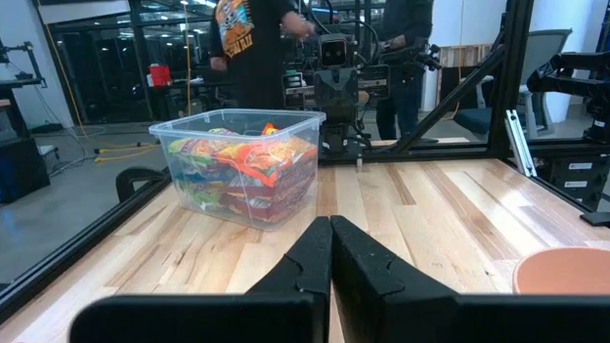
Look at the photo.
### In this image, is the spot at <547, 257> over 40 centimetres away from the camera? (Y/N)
N

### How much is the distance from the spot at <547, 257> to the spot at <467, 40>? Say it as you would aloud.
four hundred ninety-eight centimetres

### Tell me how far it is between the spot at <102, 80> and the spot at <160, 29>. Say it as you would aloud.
one hundred twenty-two centimetres

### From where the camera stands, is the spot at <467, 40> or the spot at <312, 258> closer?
the spot at <312, 258>

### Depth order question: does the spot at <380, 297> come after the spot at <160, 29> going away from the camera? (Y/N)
N

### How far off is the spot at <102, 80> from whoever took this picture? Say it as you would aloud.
four hundred seventy-five centimetres

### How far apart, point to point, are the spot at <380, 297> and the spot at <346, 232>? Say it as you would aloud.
three centimetres

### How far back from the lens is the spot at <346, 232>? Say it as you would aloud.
nine centimetres

